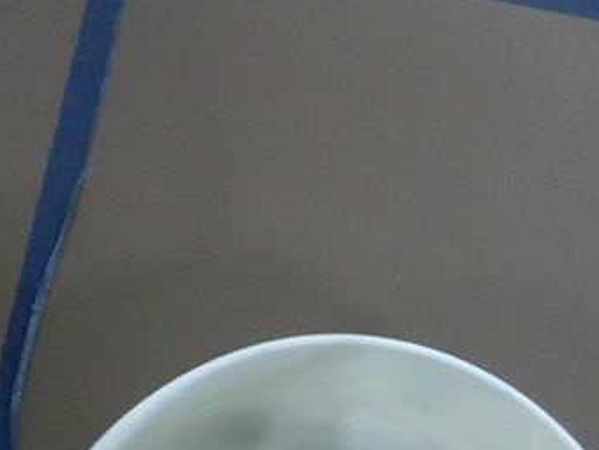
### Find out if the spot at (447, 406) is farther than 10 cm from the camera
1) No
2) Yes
2)

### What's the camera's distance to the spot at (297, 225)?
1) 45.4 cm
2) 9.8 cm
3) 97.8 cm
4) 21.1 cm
4)

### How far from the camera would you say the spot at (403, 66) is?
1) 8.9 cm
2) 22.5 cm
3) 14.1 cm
2)

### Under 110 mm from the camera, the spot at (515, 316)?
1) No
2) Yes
1)

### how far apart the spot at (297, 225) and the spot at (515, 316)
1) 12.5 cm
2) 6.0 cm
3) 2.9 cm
2)

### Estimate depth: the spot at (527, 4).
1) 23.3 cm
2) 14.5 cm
1)

